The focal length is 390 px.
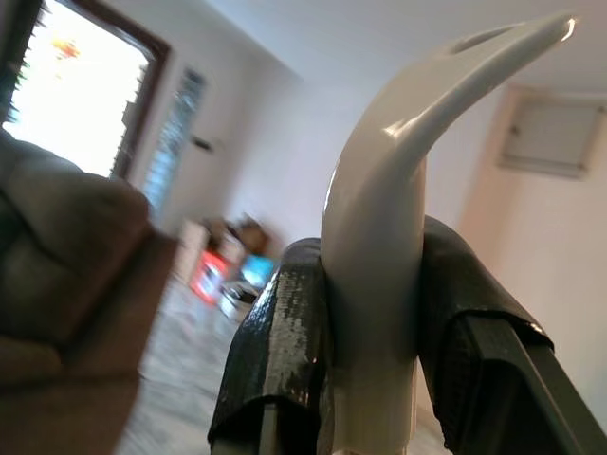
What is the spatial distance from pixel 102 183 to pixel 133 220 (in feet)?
0.357

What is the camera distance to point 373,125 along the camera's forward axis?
71 millimetres

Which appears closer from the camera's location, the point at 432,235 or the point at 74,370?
the point at 432,235

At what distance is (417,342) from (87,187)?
92.5 cm

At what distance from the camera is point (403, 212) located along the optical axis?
68 millimetres

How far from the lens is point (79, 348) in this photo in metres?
0.823

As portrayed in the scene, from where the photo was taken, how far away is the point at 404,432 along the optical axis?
3.51 inches

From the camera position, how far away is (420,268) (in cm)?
7.5

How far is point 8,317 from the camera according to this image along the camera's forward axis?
2.534 ft

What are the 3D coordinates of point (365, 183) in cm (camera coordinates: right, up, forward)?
(1.1, 0.7, 6.7)

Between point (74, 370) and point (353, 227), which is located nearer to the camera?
point (353, 227)

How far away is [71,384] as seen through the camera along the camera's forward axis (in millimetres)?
812

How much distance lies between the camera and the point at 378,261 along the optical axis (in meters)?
0.070

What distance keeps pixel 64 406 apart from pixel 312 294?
0.966 metres

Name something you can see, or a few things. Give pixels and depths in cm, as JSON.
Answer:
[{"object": "dustpan handle", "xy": [378, 265], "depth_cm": 7.1}]

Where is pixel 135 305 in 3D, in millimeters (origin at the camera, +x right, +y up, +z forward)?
(-386, -193, 873)

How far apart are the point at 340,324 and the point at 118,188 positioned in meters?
0.894
